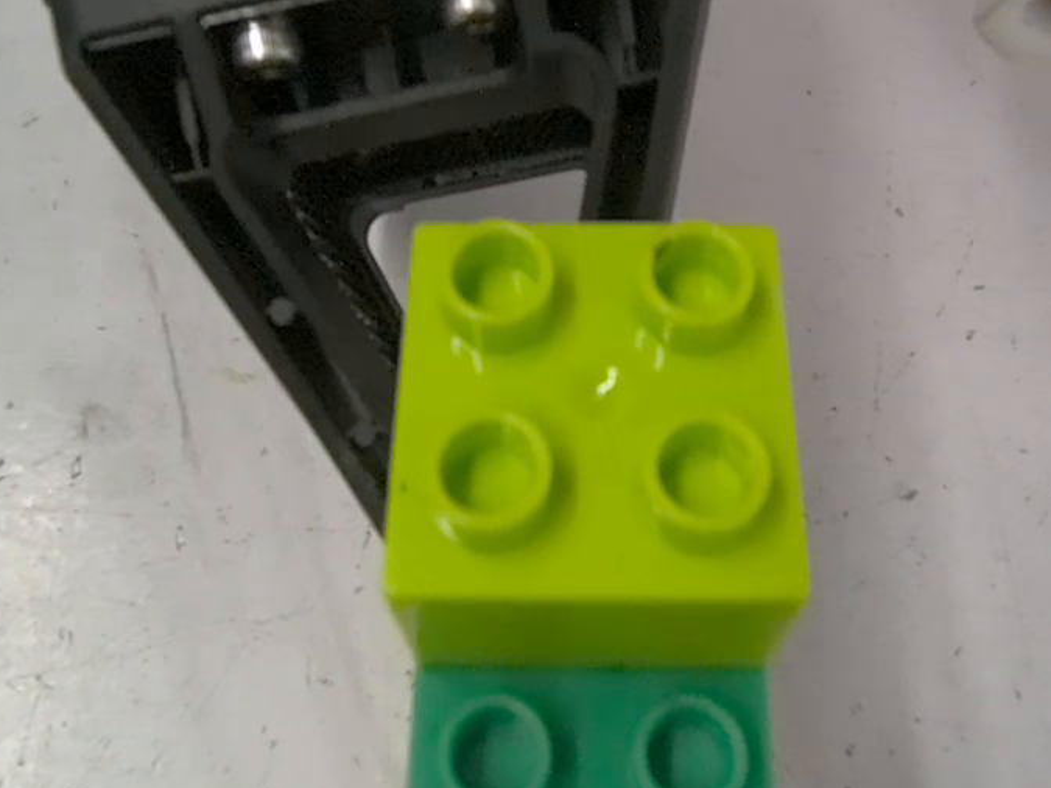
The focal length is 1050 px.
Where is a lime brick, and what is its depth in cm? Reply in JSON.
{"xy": [598, 438], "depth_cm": 8.2}
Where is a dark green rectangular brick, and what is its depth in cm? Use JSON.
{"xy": [587, 782], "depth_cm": 8.4}
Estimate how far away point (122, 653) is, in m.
0.16
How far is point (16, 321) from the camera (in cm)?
18.2
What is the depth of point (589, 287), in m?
0.09
